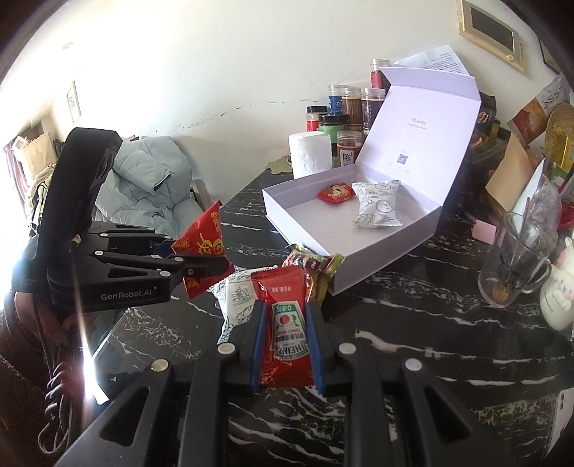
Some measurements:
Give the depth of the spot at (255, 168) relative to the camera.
79.9 cm
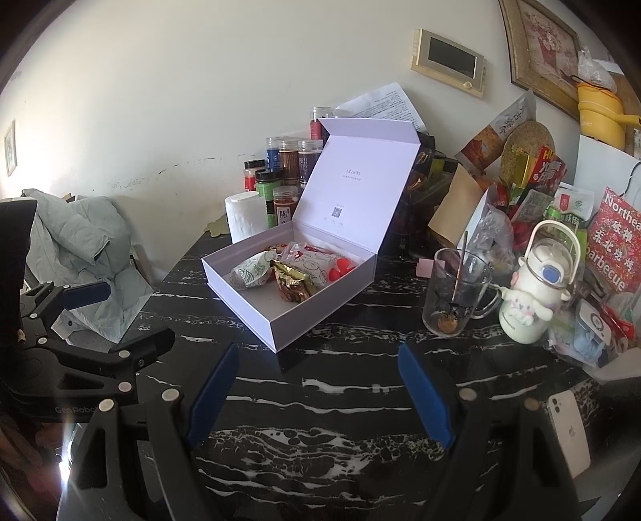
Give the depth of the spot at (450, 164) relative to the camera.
51.8 cm
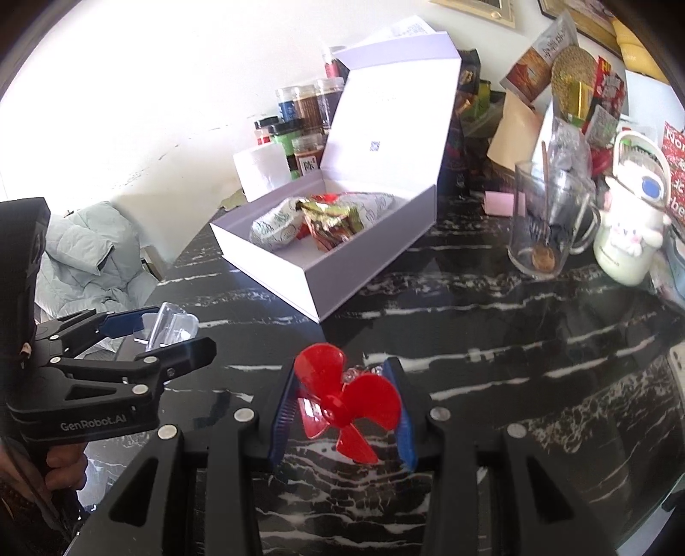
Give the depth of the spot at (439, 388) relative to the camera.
17.4 cm
